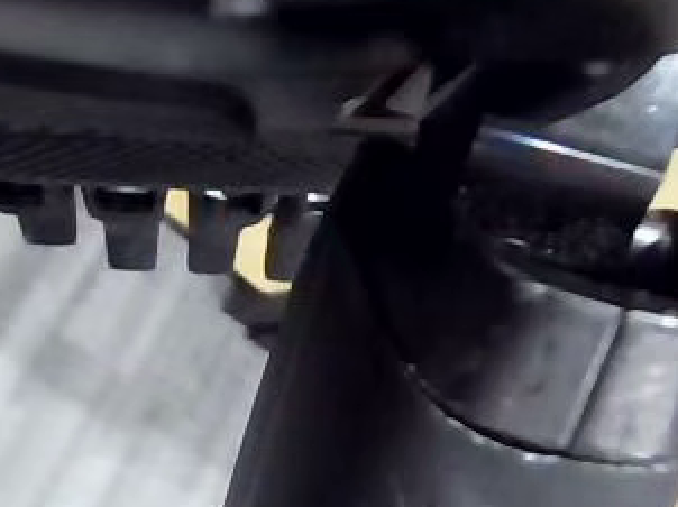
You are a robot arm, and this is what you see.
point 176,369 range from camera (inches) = 29.7
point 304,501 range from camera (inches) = 2.3
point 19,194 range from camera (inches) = 4.2
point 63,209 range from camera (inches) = 4.5
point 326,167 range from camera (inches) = 3.2
